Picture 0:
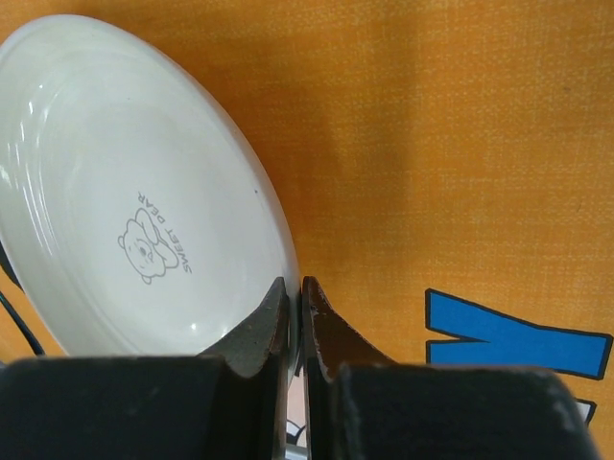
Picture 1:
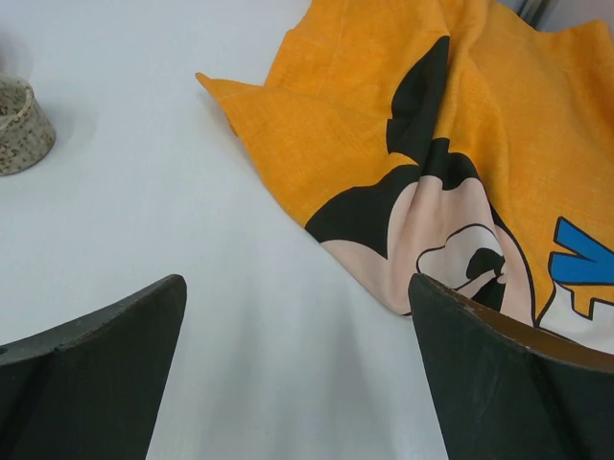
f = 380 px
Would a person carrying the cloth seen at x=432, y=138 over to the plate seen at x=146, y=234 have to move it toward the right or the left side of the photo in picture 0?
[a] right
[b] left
[b] left
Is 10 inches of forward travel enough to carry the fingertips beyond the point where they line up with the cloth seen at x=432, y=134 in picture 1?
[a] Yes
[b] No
[a] Yes
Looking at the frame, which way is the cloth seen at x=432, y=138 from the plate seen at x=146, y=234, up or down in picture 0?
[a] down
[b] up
[b] up
